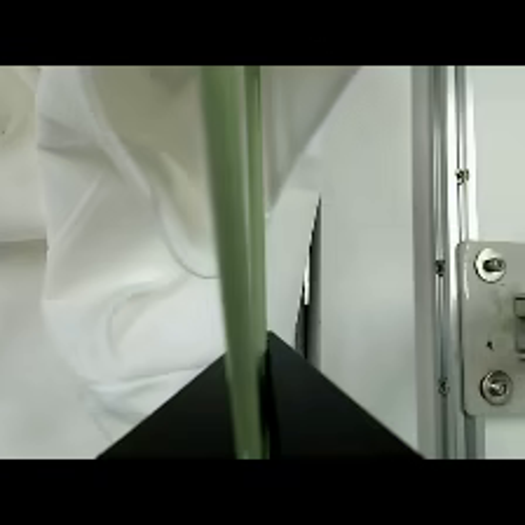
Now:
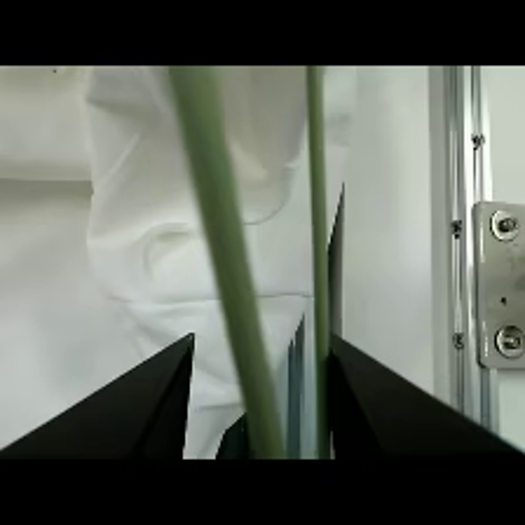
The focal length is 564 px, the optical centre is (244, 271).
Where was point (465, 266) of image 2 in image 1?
[448, 308]
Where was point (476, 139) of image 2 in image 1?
[461, 174]
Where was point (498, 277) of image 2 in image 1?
[483, 321]
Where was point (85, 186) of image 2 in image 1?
[42, 243]
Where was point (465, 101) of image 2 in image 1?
[448, 133]
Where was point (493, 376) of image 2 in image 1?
[479, 424]
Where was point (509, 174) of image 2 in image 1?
[496, 208]
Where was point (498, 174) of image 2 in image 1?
[484, 209]
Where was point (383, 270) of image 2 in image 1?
[363, 315]
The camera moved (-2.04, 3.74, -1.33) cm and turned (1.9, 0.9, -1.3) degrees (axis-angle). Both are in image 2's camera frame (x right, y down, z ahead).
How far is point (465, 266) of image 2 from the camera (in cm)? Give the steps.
Match in image 1: (448, 308)
Lens distortion: small
Without the rotation = (448, 308) rotated by (-1.9, -0.9, 1.3) degrees = (438, 331)
Disparity in y = 331 - 266 = 65 px
Pixels from centre = 331 - 271 = 60 px
Depth = (focal length * move down - pixels from centre * move ahead) / disparity = (564 * 3.74 - 60 * (-1.33)) / 65 = (2109.36 - (-79.8)) / 65 = 2189.16 / 65 = 33.7 cm
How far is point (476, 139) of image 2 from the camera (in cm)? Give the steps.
Match in image 1: (461, 174)
Lens distortion: small
Without the rotation = (461, 174) rotated by (-1.9, -0.9, 1.3) degrees = (452, 198)
Disparity in y = 198 - 139 = 59 px
Pixels from centre = 198 - 271 = -73 px
Depth = (focal length * move down - pixels from centre * move ahead) / disparity = (564 * 3.74 - (-73) * (-1.33)) / 59 = (2109.36 - 97.09) / 59 = 2012.27 / 59 = 34.1 cm
